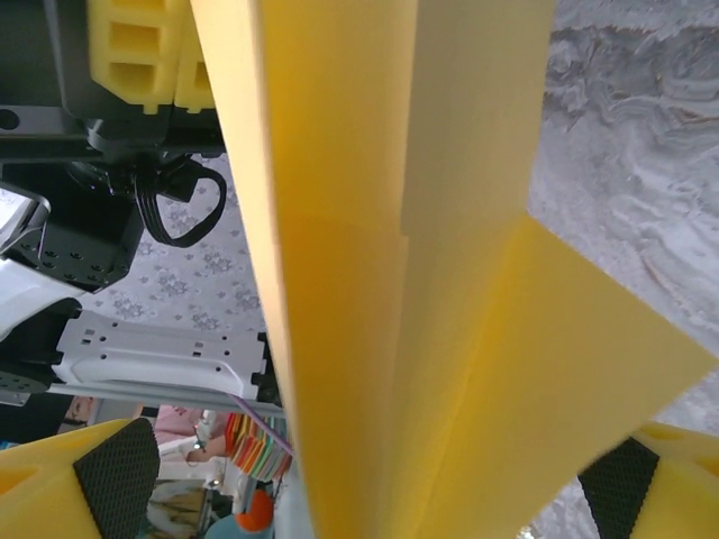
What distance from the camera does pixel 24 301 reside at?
299mm

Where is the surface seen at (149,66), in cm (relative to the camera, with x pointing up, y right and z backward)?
(5.0, -5.2, -10.7)

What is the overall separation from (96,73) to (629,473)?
139 mm

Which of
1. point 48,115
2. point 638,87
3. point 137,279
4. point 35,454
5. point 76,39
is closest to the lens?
point 35,454

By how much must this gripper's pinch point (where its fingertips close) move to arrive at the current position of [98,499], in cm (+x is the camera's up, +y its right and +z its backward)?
(-0.4, -4.6, 1.8)

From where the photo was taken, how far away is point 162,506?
367.0 cm

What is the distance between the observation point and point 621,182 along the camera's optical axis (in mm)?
249

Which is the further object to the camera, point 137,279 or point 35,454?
point 137,279

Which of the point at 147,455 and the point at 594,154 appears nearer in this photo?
the point at 147,455

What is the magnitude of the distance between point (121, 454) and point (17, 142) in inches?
4.17

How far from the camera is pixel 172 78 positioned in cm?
11.0

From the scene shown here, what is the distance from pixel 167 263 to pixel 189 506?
3875 millimetres

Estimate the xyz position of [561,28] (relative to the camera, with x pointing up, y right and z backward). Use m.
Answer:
(0.185, 0.153, -0.333)

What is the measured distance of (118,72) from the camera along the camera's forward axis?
0.10 m

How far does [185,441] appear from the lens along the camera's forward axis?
134.4cm

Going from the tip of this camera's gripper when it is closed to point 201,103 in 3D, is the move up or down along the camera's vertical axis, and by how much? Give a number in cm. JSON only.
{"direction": "up", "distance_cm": 8.1}

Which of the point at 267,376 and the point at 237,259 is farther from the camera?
the point at 237,259

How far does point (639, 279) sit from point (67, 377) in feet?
1.55

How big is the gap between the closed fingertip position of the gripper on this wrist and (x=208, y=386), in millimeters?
398

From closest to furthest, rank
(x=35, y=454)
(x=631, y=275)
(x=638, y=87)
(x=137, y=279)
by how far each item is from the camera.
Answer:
(x=35, y=454) → (x=631, y=275) → (x=638, y=87) → (x=137, y=279)

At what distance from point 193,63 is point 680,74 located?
0.806ft

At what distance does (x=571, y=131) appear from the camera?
300 mm

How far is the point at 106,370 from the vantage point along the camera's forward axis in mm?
419

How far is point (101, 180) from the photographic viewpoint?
0.21 meters

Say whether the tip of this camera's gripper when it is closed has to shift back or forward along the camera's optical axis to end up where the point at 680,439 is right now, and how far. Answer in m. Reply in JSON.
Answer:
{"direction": "back", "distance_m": 0.018}

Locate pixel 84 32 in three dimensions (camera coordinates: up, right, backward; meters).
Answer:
(0.051, -0.059, -0.093)

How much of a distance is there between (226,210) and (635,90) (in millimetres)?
611
